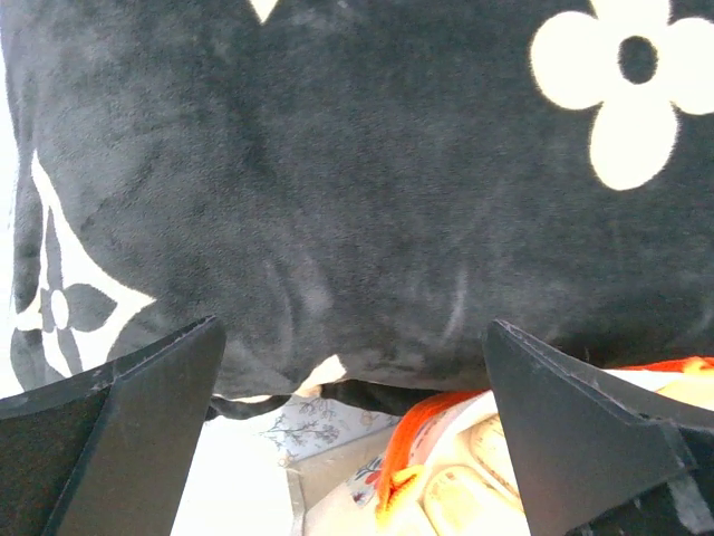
Prompt: Estimate depth: the spot at pixel column 46, row 27. Use m. A rough figure will do.
Response: 0.22

Prompt: Estimate depth: the spot at pixel column 98, row 338. Use m. A rough figure will do.
Response: 0.25

Prompt: Estimate depth: the spot at pixel column 543, row 236. Use m. A rough figure will do.
Response: 0.22

Prompt: Estimate depth: the spot at pixel column 89, row 299. Use m. A rough figure will do.
Response: 0.24

